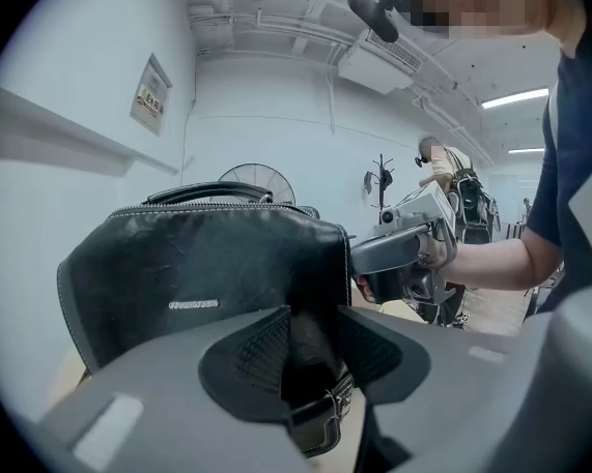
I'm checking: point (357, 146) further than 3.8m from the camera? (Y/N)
N.
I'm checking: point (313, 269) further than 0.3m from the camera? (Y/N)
N.
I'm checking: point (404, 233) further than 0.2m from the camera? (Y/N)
N.
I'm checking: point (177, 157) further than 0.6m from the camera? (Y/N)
Y.
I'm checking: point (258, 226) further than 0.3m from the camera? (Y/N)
N.
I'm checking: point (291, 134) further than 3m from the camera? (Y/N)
N.
